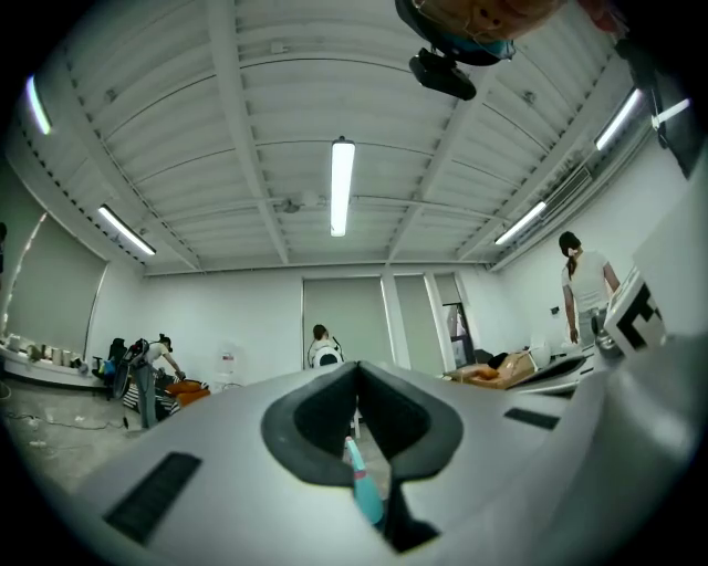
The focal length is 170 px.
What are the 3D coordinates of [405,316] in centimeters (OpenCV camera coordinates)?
(93.0, 65.8, 301.2)

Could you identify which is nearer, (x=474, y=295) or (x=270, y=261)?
(x=270, y=261)

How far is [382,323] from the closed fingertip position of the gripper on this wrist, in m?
2.957

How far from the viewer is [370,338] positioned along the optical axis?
2.798m

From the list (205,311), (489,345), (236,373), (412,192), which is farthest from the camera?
(489,345)

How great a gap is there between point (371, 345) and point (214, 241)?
3177mm

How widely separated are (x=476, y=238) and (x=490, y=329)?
1.999m

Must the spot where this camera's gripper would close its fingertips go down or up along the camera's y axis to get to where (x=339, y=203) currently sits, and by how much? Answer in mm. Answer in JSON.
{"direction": "up", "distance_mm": 844}

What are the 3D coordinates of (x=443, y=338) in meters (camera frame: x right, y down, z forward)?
(1.651, 1.085, 2.859)

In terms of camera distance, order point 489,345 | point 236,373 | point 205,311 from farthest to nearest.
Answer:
1. point 489,345
2. point 205,311
3. point 236,373

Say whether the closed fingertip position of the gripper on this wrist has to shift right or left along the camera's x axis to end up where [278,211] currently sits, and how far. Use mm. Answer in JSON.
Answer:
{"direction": "left", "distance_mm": 1010}

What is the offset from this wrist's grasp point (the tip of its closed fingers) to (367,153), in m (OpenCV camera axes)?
(0.112, -1.323, 1.296)

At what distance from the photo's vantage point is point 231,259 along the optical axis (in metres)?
2.695

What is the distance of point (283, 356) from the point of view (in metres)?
2.379

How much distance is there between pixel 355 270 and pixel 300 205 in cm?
183.4

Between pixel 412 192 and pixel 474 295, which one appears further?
pixel 474 295

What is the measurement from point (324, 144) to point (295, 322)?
8.137 ft

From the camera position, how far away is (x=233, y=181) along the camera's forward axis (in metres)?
1.435

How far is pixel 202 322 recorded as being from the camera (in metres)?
2.320

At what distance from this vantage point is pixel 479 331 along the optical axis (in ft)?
9.670

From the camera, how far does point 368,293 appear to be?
314.5cm

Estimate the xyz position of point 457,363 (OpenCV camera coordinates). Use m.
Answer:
(2.169, 1.744, 3.034)

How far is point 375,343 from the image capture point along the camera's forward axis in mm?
2780

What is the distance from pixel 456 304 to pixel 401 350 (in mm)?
1738

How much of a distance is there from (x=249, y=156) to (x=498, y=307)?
5.071 m

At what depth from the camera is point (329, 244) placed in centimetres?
277.6

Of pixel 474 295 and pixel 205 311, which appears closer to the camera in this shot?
pixel 205 311
